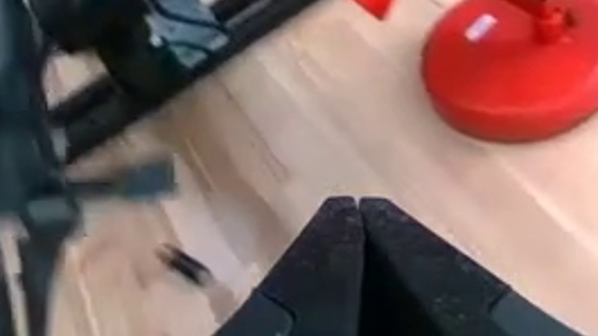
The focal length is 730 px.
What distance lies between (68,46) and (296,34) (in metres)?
0.206

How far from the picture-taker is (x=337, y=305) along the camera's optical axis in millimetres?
72

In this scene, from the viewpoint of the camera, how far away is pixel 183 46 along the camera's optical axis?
0.687 m

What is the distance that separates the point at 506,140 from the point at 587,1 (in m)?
0.125

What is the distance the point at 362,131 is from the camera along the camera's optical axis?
578mm

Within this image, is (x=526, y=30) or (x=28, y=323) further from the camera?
(x=526, y=30)

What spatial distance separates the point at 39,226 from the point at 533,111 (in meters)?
0.323

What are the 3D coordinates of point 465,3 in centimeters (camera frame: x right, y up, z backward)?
(13.4, 13.3, -57.8)

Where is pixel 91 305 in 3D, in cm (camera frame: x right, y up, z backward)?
(-16.1, -10.5, -57.5)

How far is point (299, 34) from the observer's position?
2.233 feet

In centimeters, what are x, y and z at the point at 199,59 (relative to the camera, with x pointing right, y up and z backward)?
(-9.3, 10.3, -68.2)

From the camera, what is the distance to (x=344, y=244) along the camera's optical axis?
8.7 cm

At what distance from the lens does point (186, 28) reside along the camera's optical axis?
27.24 inches

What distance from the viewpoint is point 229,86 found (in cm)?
67.3

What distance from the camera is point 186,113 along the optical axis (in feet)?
2.209

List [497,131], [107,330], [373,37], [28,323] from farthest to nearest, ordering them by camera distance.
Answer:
[373,37] > [107,330] > [497,131] > [28,323]

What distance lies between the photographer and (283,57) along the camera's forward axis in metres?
0.668

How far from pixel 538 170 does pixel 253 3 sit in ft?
1.135

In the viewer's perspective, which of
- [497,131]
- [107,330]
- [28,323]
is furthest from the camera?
[107,330]

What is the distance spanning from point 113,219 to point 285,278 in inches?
22.40

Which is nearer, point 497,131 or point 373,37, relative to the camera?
point 497,131

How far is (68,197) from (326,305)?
0.328 metres
